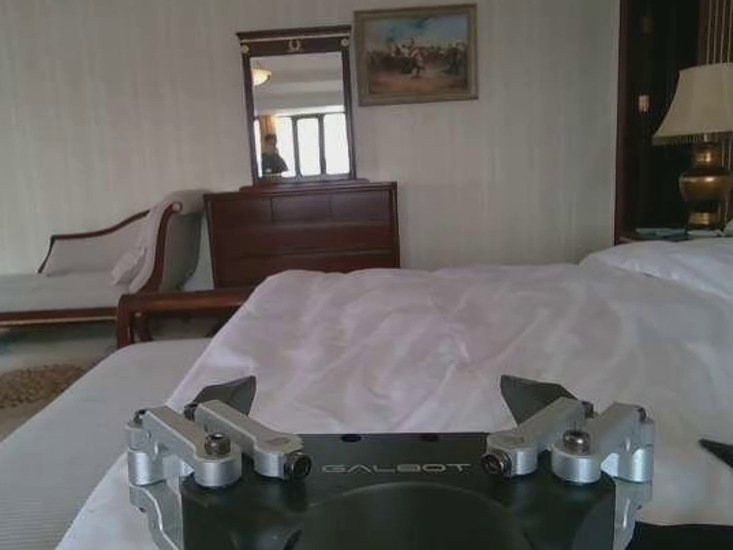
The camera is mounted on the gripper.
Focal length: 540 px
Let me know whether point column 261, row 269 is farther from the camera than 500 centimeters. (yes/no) no
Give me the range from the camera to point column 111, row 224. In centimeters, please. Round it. Close to 366 centimeters.
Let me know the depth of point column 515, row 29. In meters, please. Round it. Somewhere near 3.56 meters.
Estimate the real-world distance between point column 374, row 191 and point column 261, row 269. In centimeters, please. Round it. It's about 84 centimeters.
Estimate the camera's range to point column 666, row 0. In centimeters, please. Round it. Close to 338 centimeters.
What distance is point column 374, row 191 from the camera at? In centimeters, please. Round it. It's 325 centimeters away.
